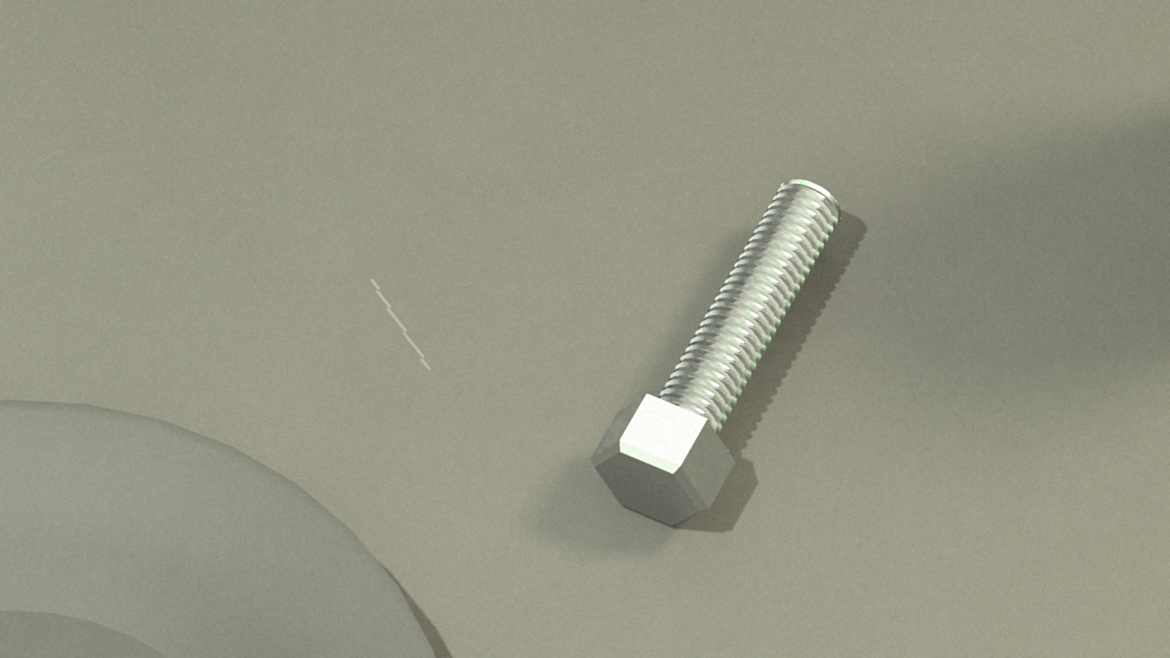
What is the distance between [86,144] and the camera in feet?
3.25

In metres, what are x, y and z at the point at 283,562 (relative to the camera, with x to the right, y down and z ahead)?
(-0.064, 0.050, 0.907)

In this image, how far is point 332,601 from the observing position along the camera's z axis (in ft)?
2.95

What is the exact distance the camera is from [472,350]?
95.7 centimetres

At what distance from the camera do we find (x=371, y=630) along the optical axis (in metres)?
0.90

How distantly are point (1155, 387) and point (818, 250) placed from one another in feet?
0.27

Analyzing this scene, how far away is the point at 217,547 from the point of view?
91.2cm

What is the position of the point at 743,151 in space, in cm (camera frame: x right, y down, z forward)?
(3.7, -4.1, 98.8)

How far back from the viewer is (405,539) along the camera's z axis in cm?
93.0

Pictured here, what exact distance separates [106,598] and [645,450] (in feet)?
0.40

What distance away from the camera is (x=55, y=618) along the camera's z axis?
2.999 ft

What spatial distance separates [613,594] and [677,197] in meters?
0.11

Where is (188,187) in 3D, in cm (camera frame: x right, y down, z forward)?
(-9.2, -3.3, 98.2)

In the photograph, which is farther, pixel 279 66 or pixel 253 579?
pixel 279 66

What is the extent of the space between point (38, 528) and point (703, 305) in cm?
16.0

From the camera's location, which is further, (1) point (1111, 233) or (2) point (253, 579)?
(1) point (1111, 233)

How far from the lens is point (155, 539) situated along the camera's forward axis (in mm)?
915

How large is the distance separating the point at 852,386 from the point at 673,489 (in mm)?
58

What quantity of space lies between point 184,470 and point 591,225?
12.0cm

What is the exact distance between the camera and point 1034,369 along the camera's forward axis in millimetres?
954
